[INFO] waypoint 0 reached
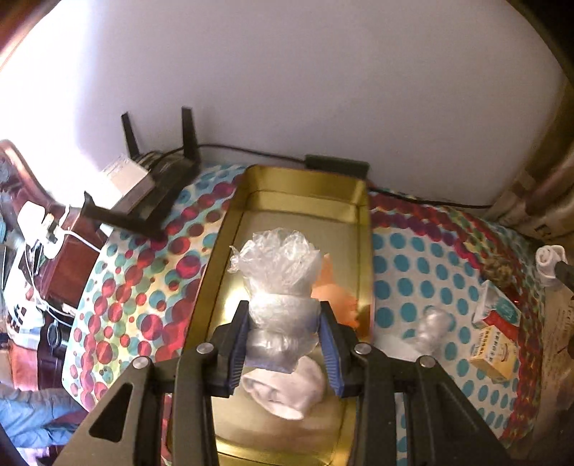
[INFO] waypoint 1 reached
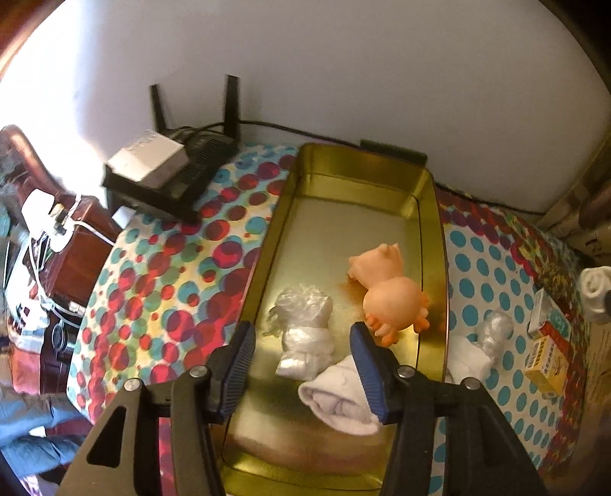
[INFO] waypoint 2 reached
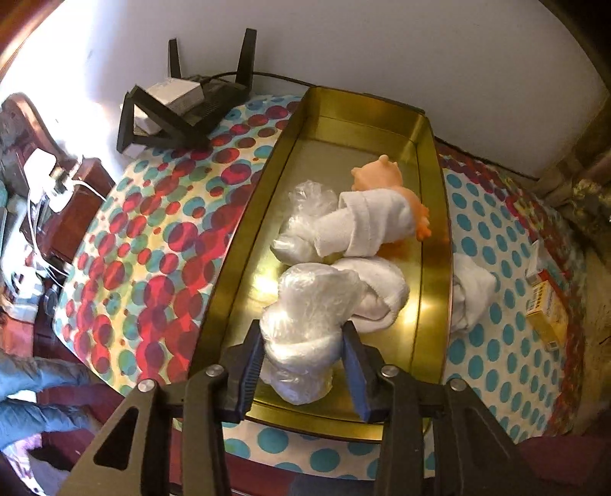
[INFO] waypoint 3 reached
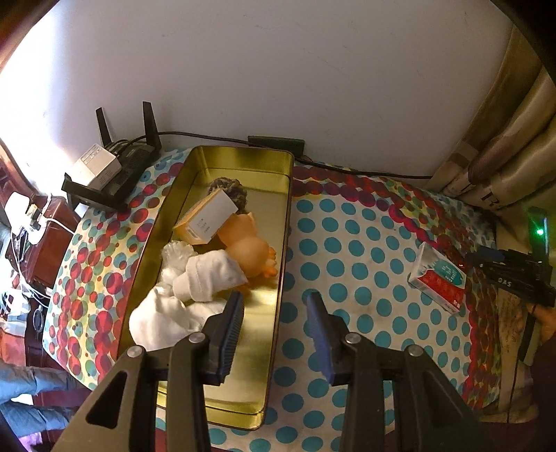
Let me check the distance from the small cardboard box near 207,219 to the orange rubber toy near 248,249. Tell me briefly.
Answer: approx 5.3 centimeters
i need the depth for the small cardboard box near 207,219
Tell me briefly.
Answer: I'd estimate 20.1 centimeters.
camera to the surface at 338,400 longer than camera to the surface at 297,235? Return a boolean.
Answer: false
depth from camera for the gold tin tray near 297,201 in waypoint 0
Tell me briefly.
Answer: It's roughly 30.0 centimeters from the lens.
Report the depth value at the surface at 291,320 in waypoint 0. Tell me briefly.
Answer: 10.5 centimeters.
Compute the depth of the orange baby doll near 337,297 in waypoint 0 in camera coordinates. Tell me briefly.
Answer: It's 19.8 centimeters away.
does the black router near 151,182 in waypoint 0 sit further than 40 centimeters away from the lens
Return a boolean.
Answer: false
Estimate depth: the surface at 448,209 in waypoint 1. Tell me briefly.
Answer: 26.8 centimeters.
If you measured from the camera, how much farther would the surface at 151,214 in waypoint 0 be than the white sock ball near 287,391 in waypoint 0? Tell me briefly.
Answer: Depth difference is 11.7 centimeters.
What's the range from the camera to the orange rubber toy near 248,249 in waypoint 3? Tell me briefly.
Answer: It's about 22.1 centimeters away.
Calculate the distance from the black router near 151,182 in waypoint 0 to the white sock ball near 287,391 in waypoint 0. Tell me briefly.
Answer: Roughly 30.8 centimeters in a straight line.
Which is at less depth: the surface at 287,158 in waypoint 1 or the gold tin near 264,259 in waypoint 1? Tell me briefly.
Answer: The gold tin near 264,259 in waypoint 1 sits closer.
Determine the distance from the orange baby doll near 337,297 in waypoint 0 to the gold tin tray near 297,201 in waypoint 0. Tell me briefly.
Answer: About 15.5 centimeters apart.
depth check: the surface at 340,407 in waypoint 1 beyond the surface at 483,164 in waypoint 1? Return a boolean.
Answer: false
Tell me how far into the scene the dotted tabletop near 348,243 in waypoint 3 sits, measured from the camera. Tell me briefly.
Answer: The depth is 28.2 centimeters.
